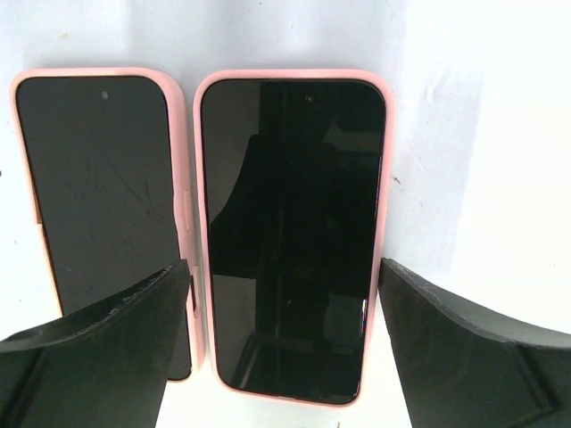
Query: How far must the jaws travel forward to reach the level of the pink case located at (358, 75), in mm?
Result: The pink case located at (358, 75) is 29 mm ahead.
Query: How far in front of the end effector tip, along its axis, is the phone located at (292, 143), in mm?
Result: The phone located at (292, 143) is 20 mm ahead.
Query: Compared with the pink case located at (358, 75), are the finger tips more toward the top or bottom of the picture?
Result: The finger tips are nearer the bottom of the picture than the pink case located at (358, 75).
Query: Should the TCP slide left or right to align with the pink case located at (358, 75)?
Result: Right for the pink case located at (358, 75).
